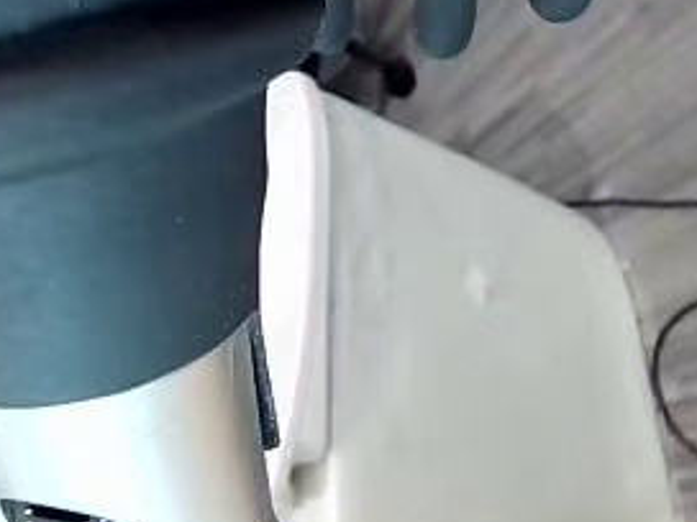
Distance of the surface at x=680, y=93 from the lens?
Roughly 849 millimetres from the viewpoint.
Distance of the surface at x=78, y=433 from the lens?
Roughly 68 millimetres from the viewpoint.
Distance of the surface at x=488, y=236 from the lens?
Roughly 776 millimetres from the viewpoint.
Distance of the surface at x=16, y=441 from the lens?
Roughly 69 millimetres from the viewpoint.
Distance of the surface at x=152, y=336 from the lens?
Roughly 67 millimetres from the viewpoint.
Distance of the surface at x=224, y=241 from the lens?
Roughly 68 millimetres from the viewpoint.
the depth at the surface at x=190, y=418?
72 millimetres from the camera.
